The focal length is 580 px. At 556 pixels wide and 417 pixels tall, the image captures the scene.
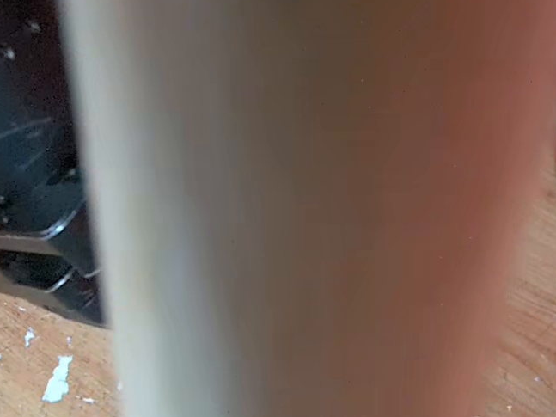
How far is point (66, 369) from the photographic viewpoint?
0.820ft

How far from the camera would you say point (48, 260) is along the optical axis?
0.156 meters

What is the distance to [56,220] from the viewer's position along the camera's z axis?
0.143m

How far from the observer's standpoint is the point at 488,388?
253mm

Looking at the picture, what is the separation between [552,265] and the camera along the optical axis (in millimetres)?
287

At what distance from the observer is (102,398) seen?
0.799 feet

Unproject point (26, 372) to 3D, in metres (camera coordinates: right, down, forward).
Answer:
(-0.111, 0.068, 0.248)

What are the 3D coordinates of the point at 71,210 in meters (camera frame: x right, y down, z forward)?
(-0.051, 0.001, 0.144)

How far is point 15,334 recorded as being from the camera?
257mm

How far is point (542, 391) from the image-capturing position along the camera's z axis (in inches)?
9.98

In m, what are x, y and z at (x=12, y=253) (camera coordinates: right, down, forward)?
(-0.074, 0.012, 0.159)

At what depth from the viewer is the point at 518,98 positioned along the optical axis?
67mm
